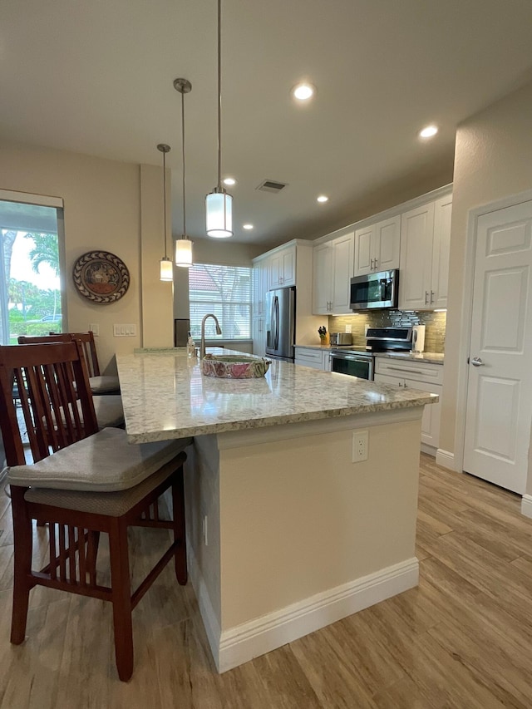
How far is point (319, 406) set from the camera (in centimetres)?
112

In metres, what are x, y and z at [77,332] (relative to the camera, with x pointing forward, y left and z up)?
(3.17, 1.79, 0.21)

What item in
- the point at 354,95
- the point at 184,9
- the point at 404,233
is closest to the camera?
the point at 184,9

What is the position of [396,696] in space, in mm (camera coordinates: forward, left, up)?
(1040, -409, -1070)

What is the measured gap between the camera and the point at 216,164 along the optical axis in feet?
10.5

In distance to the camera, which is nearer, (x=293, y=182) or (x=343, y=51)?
(x=343, y=51)

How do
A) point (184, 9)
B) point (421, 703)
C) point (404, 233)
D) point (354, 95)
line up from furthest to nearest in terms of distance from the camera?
point (404, 233) > point (354, 95) > point (184, 9) > point (421, 703)

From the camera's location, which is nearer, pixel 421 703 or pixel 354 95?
pixel 421 703

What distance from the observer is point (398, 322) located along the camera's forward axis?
3955 millimetres

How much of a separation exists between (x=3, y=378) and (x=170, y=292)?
2526 mm

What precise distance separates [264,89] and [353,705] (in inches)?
122

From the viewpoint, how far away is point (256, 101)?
234 centimetres

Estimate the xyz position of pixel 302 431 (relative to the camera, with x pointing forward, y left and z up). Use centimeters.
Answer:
(116, -13, -27)

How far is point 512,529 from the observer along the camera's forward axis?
1926 millimetres

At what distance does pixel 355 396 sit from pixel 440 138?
2.68 meters

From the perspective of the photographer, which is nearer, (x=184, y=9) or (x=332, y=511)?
(x=332, y=511)

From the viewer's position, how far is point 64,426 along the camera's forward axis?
1.55m

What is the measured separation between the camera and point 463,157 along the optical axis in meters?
2.55

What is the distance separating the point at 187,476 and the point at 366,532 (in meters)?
0.83

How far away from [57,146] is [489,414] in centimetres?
423

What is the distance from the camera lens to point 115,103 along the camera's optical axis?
238 cm

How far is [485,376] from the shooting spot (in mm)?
2451

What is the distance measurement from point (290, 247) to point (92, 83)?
3.20 m
